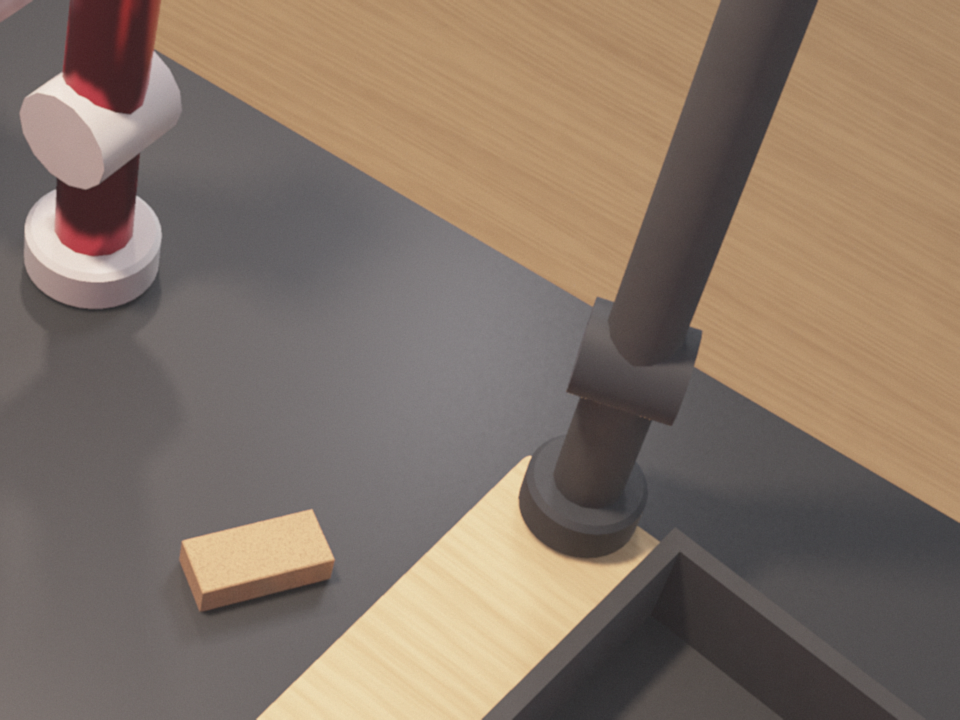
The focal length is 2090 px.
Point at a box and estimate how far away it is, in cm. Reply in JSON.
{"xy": [256, 560], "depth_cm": 127.2}
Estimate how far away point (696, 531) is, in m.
1.378
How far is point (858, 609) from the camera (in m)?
1.362
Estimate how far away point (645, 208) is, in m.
2.847
